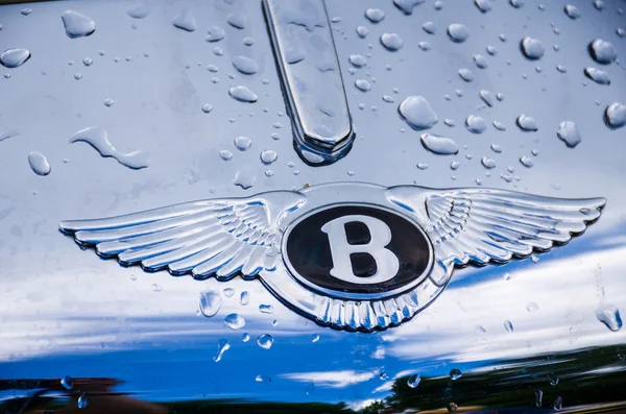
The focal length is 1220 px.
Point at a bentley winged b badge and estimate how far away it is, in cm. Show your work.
Position in the image: (340, 241)
Opposite edges: (61, 228), (599, 216)
Span in pixels = √((599 − 61)² + (228 − 216)²) = 538 px
Actual span ≈ 16.7 cm
Depth = focal length × actual span ÷ span in pixels = 1220 × 16.7 ÷ 538 = 37.9 cm
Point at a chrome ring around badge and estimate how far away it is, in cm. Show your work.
Position in the image: (357, 251)
Opposite edges: (281, 246), (433, 257)
Span in pixels = √((433 − 281)² + (257 − 246)²) = 152 px
Actual span ≈ 4.7 cm
Depth = focal length × actual span ÷ span in pixels = 1220 × 4.7 ÷ 152 = 37.7 cm
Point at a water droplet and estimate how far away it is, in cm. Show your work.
Position in the image: (109, 149)
Opposite edges: (77, 131), (147, 166)
Span in pixels = √((147 − 77)² + (166 − 131)²) = 78 px
Actual span ≈ 2.6 cm
Depth = focal length × actual span ÷ span in pixels = 1220 × 2.6 ÷ 78 = 40.7 cm
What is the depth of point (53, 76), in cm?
41.6
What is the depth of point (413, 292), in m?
0.371
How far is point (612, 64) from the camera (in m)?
0.448
